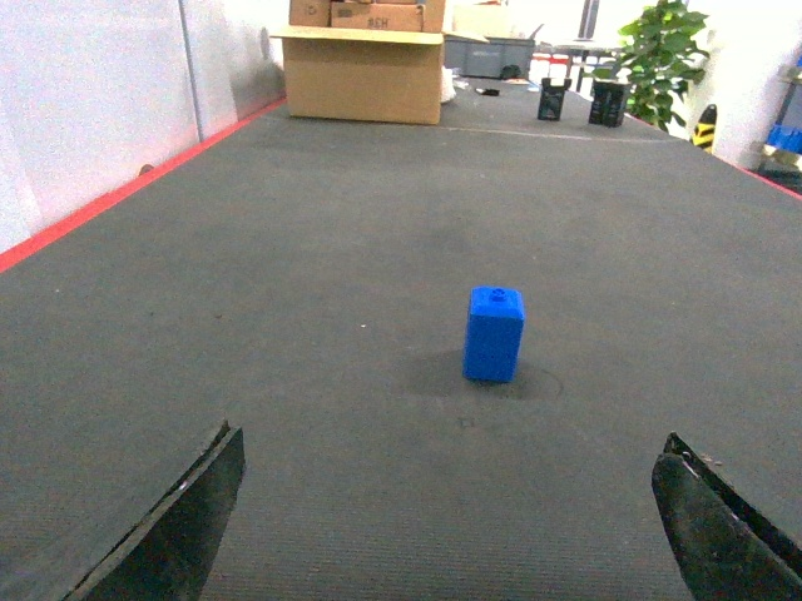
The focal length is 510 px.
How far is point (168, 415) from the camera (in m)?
0.395
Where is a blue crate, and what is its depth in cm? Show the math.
Location: (496, 316)
Endpoints: (489, 379), (499, 289)
Size in the image = √((499 − 489)² + (379 − 289)²) = 91 px
True size ≈ 8.1 cm
Distance from the camera = focal length × true size ÷ size in the image = 510 × 8.1 ÷ 91 = 45.4 cm
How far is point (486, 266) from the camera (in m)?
0.660
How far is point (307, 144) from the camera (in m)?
1.209
